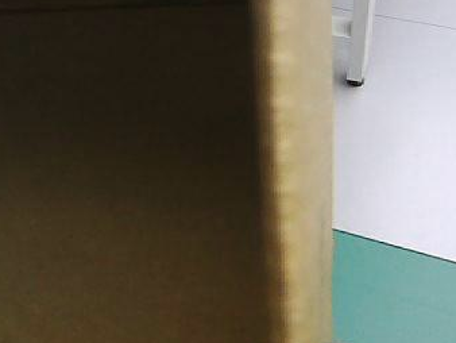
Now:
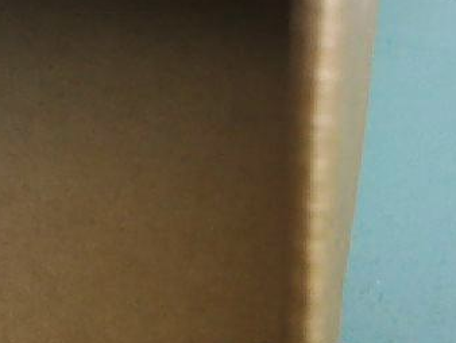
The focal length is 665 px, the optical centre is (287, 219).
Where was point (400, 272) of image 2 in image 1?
out of view
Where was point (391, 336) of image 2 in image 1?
out of view
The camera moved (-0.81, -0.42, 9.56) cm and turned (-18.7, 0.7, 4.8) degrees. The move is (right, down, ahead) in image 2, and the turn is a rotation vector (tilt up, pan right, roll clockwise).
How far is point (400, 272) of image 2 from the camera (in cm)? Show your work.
Match in image 1: out of view, so can't triangulate
Estimated depth ≈ 40.6 cm
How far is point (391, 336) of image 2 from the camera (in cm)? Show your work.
Match in image 1: out of view, so can't triangulate
Estimated depth ≈ 39.0 cm
